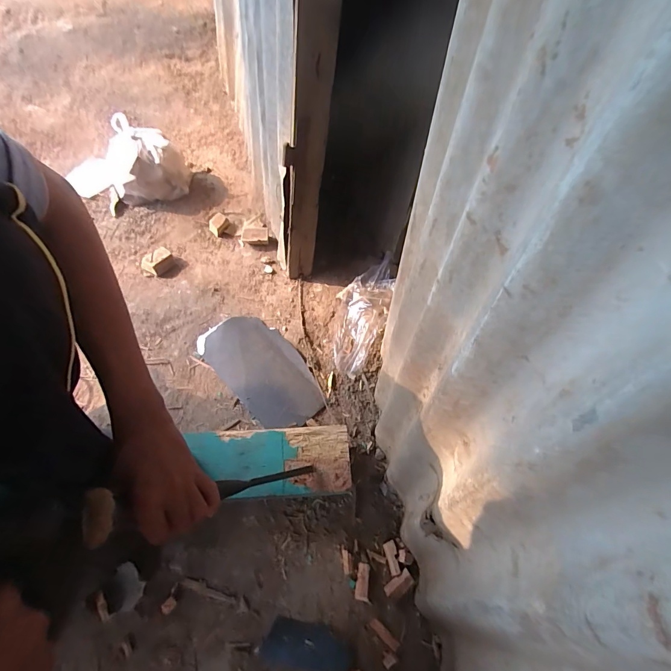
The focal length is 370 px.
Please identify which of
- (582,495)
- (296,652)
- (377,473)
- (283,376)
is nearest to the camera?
(582,495)

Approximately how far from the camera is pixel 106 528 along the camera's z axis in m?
0.334

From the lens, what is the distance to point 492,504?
26.1cm

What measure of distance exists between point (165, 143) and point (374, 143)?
0.434 m

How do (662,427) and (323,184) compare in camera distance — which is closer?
(662,427)

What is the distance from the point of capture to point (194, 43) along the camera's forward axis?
1.191 m

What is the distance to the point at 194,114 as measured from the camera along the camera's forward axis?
1019 mm

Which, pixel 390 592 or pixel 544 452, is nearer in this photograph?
pixel 544 452

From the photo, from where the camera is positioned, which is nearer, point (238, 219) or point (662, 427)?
point (662, 427)

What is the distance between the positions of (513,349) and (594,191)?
0.322ft

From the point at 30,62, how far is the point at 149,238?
2.709ft

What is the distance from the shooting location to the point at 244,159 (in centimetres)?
93.6

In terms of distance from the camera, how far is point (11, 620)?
0.784 ft

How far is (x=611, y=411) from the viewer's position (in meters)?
0.147

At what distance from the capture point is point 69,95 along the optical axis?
1024 millimetres

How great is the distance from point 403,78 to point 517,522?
60.5cm

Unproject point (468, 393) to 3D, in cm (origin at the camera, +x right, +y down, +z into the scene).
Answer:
(9.8, 4.3, 27.6)

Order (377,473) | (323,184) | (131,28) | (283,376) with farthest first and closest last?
(131,28) > (323,184) > (283,376) > (377,473)

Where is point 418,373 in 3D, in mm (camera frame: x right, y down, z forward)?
(89, 41, 400)

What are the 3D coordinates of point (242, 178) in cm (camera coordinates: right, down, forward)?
(-22.9, -38.6, 91.8)

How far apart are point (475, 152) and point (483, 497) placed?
24.5 centimetres

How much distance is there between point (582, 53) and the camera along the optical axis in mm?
157
